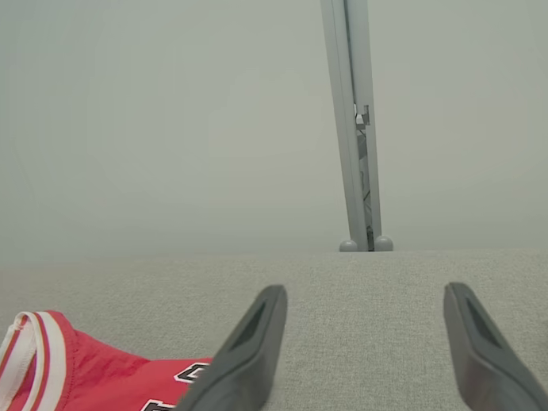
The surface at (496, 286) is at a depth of 36.3 cm.
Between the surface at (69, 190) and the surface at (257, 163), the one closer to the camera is the surface at (257, 163).
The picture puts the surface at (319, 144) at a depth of 76.2 cm.
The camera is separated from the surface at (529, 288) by 34.9 cm.
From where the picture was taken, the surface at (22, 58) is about 87.6 cm away.
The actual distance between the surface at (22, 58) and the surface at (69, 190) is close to 25.8 cm.
